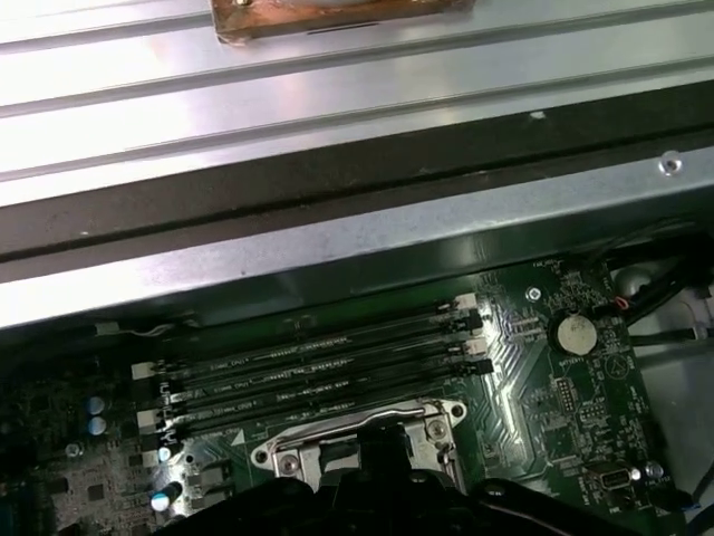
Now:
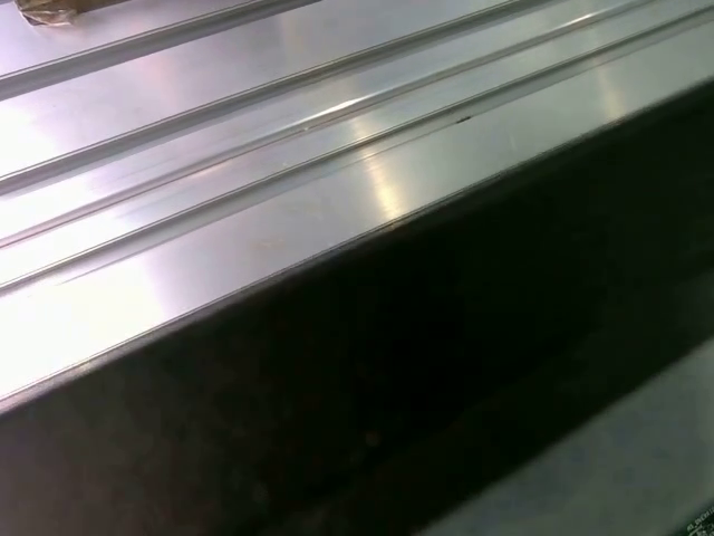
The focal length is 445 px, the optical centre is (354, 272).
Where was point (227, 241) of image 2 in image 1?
hidden
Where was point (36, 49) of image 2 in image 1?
[219, 59]
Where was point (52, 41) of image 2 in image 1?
[231, 55]
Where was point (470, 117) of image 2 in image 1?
hidden
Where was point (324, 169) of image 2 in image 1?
hidden
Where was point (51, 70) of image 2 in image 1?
[225, 75]
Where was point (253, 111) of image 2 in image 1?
[359, 127]
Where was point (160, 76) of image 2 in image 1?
[297, 90]
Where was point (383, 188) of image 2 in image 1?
hidden
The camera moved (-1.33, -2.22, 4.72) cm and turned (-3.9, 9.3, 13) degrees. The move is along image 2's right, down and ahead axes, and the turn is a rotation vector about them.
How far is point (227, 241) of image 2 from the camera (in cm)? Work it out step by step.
Match in image 1: hidden, so can't triangulate
Estimated depth ≈ 18.2 cm
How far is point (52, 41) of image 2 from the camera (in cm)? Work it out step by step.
Match in image 1: (231, 55)
Lens distortion: small
With the camera's turn undone = (231, 55) rotated by (3.9, -9.3, -13) degrees = (87, 45)
Parallax in x = 87 - 52 = 35 px
Pixels from centre = 87 - 354 = -267 px
Depth = (focal length · move right - pixels from centre · move ahead) / parallax = (445 · (-1.33) - (-267) · 4.72) / 35 = (-591.85 - (-1260.24)) / 35 = 668.39 / 35 = 19.1 cm
